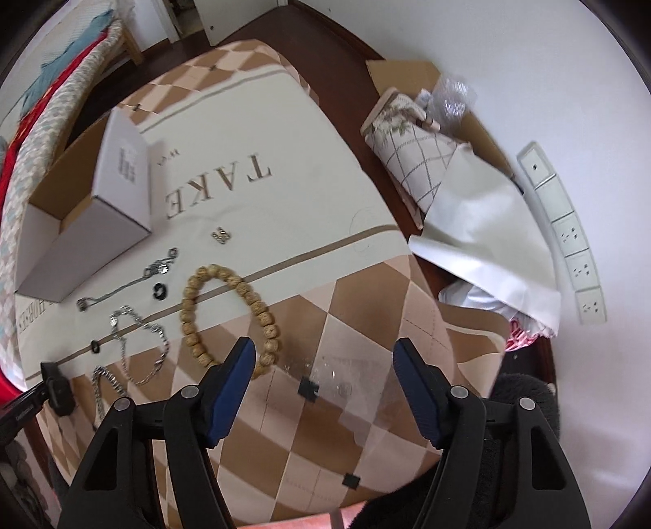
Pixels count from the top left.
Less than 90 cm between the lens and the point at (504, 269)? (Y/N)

Y

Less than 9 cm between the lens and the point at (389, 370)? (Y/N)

N

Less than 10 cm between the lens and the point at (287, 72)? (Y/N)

N

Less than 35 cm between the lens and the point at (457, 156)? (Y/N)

N

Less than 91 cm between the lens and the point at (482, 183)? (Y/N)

Y

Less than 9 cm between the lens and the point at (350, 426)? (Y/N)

N

